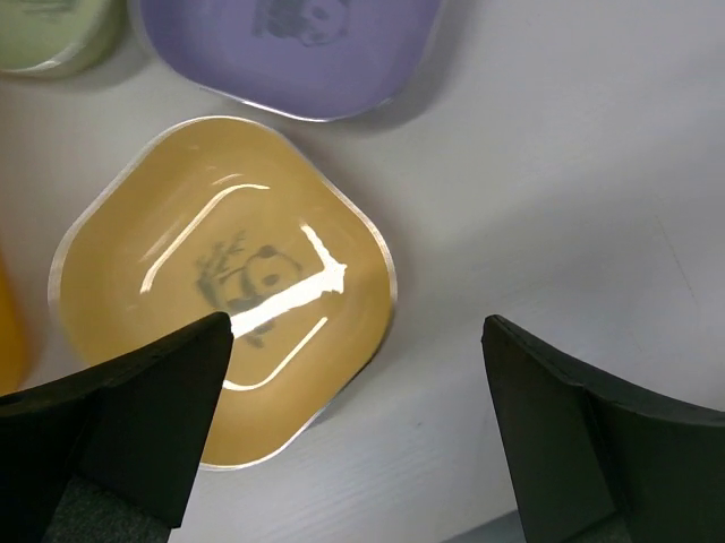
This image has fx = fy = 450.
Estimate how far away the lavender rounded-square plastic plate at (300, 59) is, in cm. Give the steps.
True size ≈ 12.6 cm
Opposite edges: (163, 60), (420, 60)
Size in pixels = 420 - 163 = 257 px
Depth = focal length * true size / size in pixels = 450 * 12.6 / 257 = 22.1 cm
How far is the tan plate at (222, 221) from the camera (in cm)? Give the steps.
True size ≈ 14.4 cm
Opposite edges: (115, 182), (335, 393)
Size in pixels = sqrt((335 - 115)^2 + (393 - 182)^2) = 305 px
Depth = focal length * true size / size in pixels = 450 * 14.4 / 305 = 21.2 cm
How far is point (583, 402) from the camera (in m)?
0.079
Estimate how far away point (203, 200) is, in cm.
23.2
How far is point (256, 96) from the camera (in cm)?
23.4
